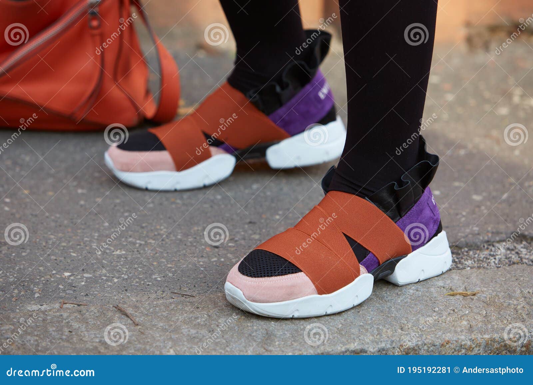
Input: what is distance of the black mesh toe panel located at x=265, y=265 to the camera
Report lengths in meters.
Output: 0.707 m
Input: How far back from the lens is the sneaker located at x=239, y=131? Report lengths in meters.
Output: 0.949 m
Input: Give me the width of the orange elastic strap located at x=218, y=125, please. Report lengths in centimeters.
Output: 5.2 cm
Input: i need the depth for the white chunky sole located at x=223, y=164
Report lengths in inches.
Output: 37.7 in
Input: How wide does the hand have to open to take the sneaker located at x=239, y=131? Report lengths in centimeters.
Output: 8.9 cm
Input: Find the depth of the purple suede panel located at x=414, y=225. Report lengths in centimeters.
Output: 74.7 cm
